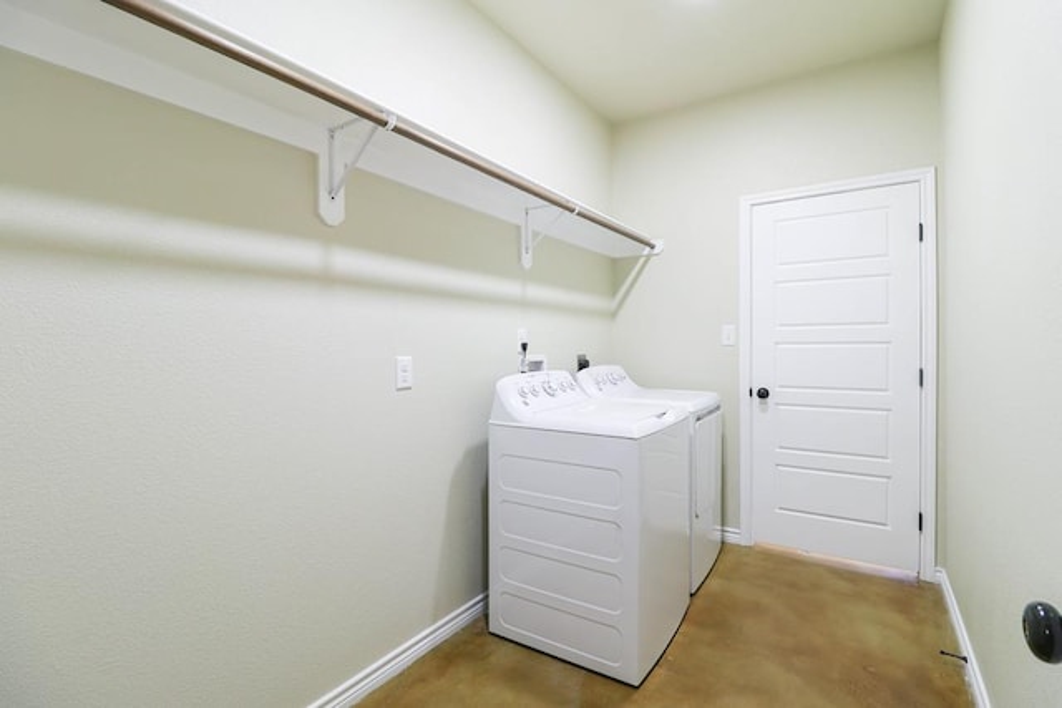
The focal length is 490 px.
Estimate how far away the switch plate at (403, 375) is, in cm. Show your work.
Edges: (404, 355), (404, 391)
Actual size: about 13.0 cm
Size in the image = 391 - 355 = 36 px
Distance from the camera = focal length * actual size / size in the image = 490 * 13.0 / 36 = 176.9 cm
